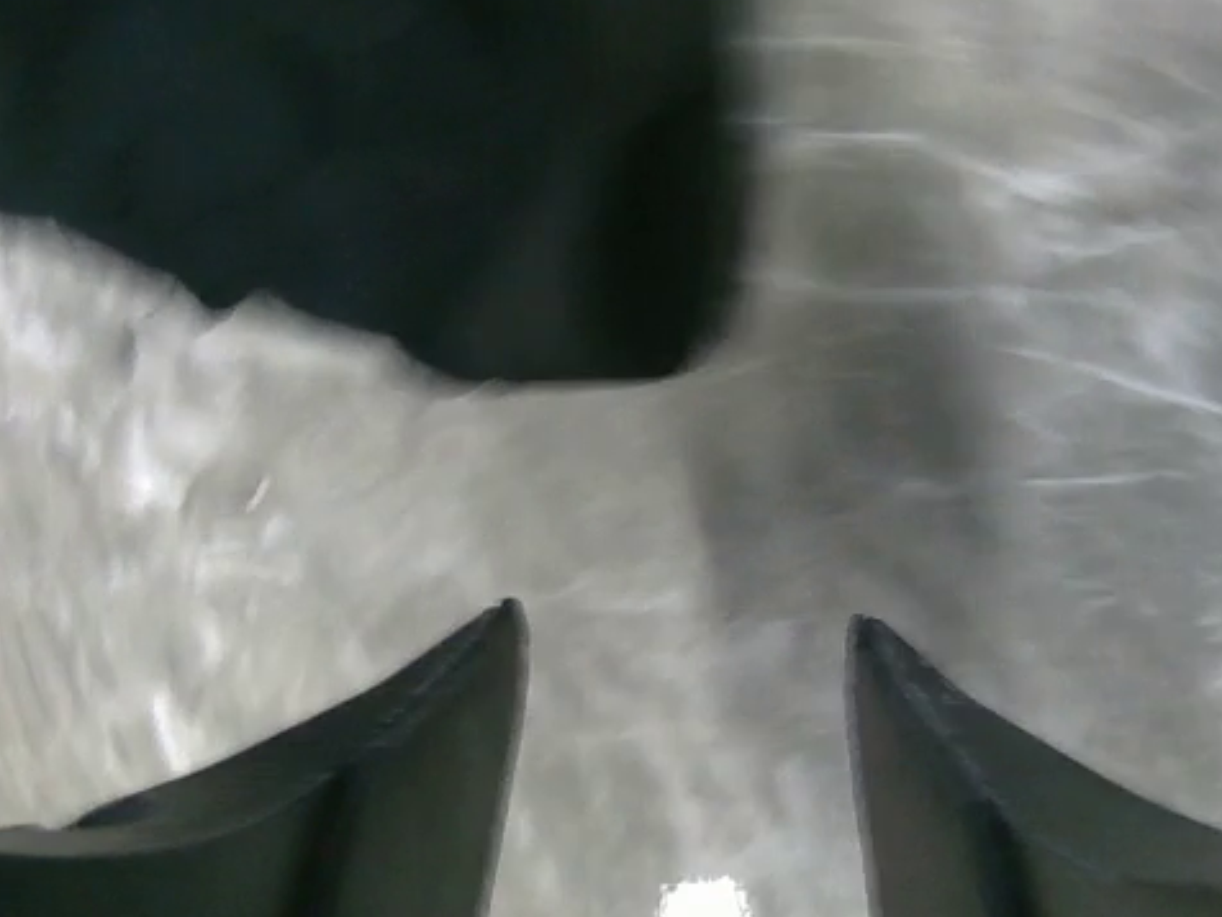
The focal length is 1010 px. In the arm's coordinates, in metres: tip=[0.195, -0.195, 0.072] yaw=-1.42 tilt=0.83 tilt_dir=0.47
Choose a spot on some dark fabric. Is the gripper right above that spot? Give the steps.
Dark fabric: at (430, 122)
Going straight down, the gripper lands at: (793, 578)
Offset right in the picture ~ -0.076 m
Offset up in the picture ~ 0.092 m
Picture right, in the arm's axes = (cos(yaw), sin(yaw)) = (cos(-1.42), sin(-1.42)) = (0.150, -0.989)
Picture up, in the arm's axes = (-sin(yaw), cos(yaw)) = (0.989, 0.150)
Move = offset right * picture right + offset up * picture up = -0.076 * (0.150, -0.989) + 0.092 * (0.989, 0.150) = (0.080, 0.089) m
New position = tip + move = (0.195, -0.195) + (0.080, 0.089) = (0.275, -0.106) m
Distance to move = sqrt(0.080**2 + 0.089**2) = 0.120 m
Lined up (within 0.02 m)? 0.120 >= 0.02, so no
